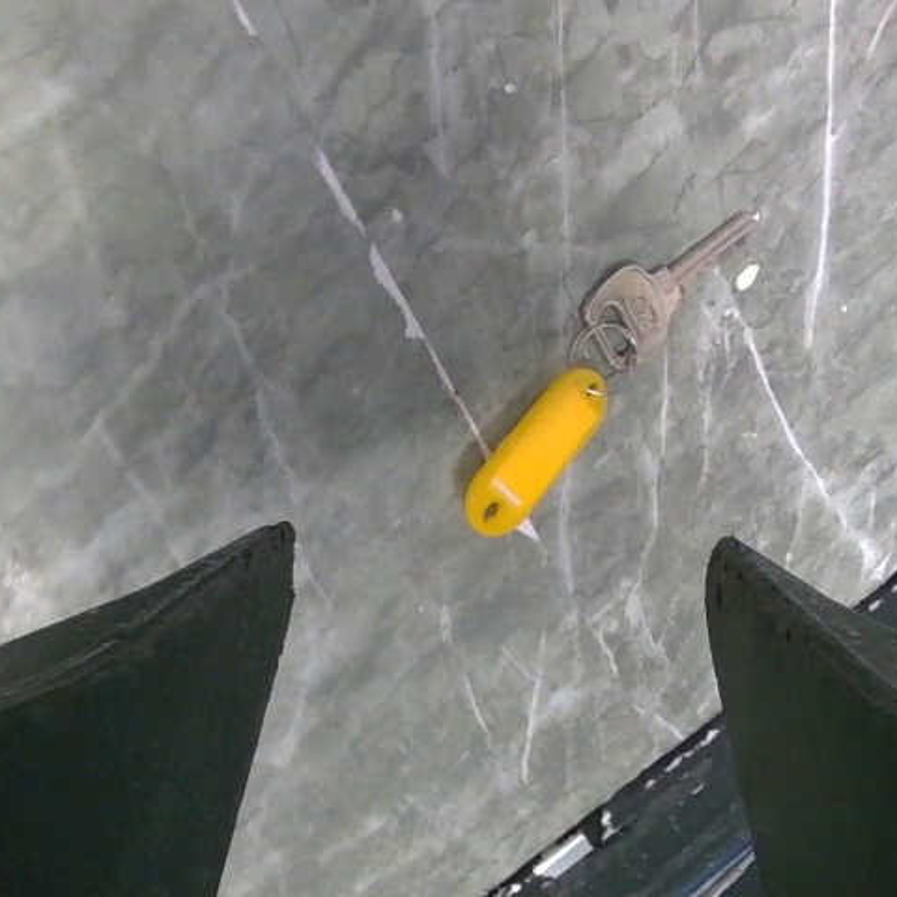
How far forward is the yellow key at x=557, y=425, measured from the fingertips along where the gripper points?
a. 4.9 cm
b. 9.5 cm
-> a
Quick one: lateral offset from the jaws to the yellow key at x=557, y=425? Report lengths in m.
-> right 0.012 m
